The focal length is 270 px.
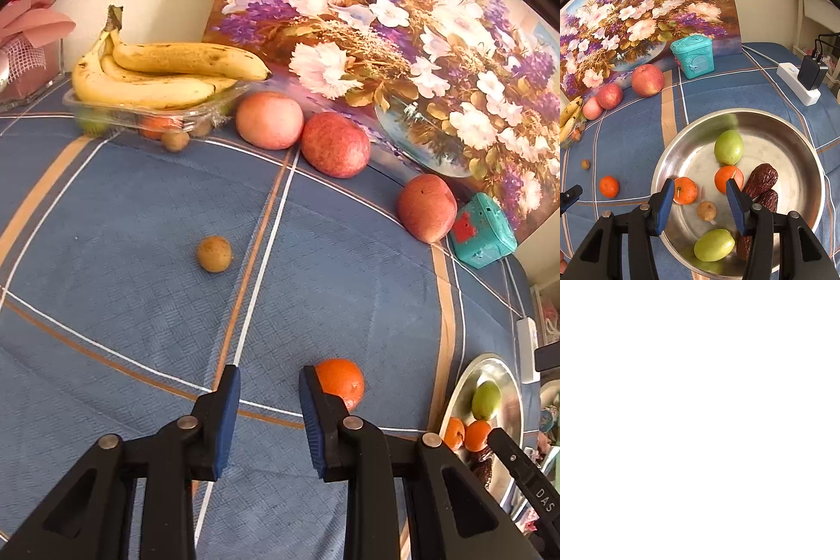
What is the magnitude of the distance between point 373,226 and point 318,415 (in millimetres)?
223

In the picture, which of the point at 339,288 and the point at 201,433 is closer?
the point at 201,433

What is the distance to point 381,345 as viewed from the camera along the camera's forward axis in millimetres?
206

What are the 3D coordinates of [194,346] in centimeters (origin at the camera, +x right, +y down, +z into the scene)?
(-5.6, 4.3, 16.2)

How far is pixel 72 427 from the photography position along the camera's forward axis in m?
0.110

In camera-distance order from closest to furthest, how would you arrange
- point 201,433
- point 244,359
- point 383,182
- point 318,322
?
point 201,433, point 244,359, point 318,322, point 383,182

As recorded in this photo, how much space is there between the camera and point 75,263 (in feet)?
0.504

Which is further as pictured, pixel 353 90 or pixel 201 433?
pixel 353 90

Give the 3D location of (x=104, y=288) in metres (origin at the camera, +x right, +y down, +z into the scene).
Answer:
(-0.122, 0.004, 0.155)

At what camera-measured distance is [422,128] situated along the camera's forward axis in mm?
258

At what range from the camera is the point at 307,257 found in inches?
8.49

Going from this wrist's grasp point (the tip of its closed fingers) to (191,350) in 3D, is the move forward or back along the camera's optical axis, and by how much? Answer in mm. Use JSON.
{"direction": "forward", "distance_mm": 34}

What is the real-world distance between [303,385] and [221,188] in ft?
0.587

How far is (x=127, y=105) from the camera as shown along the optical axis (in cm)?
16.9

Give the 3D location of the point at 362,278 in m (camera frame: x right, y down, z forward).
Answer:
(0.074, -0.002, 0.226)

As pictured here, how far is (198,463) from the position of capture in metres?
0.059

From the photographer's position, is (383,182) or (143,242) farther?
(383,182)

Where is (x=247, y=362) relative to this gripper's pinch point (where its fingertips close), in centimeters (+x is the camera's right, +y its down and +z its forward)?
(-1.4, 1.0, 4.3)

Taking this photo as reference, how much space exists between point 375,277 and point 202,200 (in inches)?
6.51

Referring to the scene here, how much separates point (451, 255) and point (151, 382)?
0.362 m

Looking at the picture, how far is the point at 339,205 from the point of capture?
0.840 feet

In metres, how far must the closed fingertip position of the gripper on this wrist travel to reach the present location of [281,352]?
0.053

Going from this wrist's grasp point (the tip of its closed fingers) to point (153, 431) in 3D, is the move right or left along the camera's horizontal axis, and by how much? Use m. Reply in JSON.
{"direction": "left", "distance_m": 0.071}

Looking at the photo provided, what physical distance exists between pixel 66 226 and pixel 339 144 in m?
0.261

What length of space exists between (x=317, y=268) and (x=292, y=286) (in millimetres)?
29

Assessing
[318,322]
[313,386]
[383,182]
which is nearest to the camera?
[313,386]

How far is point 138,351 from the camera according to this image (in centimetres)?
14.8
